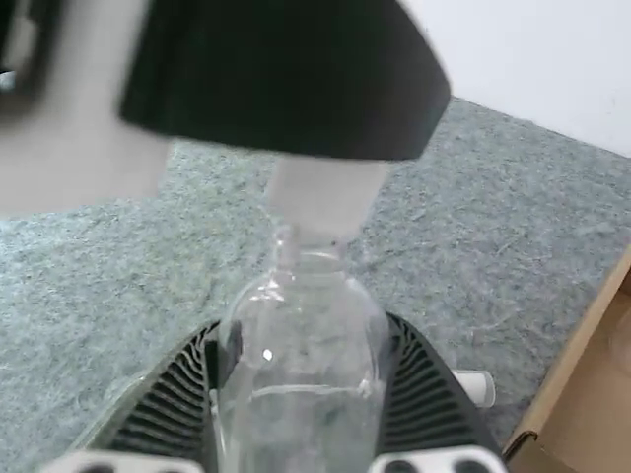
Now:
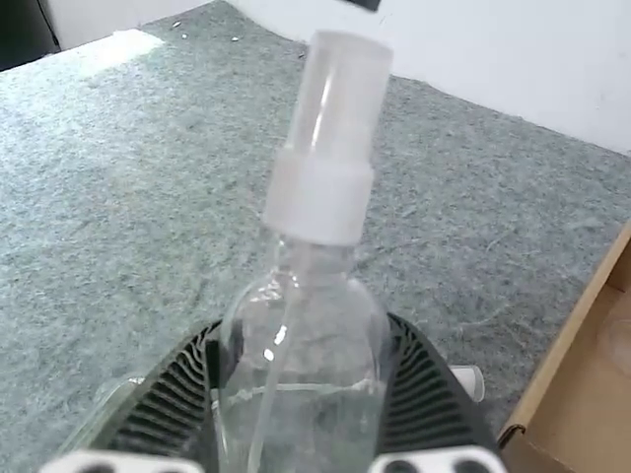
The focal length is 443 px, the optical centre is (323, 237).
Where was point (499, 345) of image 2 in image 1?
[509, 350]
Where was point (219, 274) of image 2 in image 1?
[228, 274]
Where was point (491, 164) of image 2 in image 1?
[501, 168]
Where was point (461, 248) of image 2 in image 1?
[471, 252]
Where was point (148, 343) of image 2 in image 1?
[158, 341]
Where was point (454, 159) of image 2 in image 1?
[464, 162]
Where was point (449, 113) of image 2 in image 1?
[459, 117]
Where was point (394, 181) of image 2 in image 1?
[404, 184]
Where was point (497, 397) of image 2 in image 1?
[507, 403]
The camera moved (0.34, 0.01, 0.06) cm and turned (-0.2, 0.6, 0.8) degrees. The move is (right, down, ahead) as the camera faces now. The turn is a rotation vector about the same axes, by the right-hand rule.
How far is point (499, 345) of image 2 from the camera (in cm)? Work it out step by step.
Same point in image 1: (509, 350)
Lens distortion: small
Without the rotation = (509, 350) rotated by (0.2, -0.6, -0.8) degrees = (505, 345)
Shift in x = 505 − 499 = 6 px, too small to triangulate
Estimated depth ≈ 24.9 cm
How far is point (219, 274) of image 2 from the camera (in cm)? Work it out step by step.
Same point in image 1: (228, 274)
Lens distortion: small
Without the rotation = (228, 274) rotated by (0.2, -0.6, -0.8) degrees = (224, 274)
Shift in x = 224 − 219 = 5 px, too small to triangulate
Estimated depth ≈ 28.0 cm
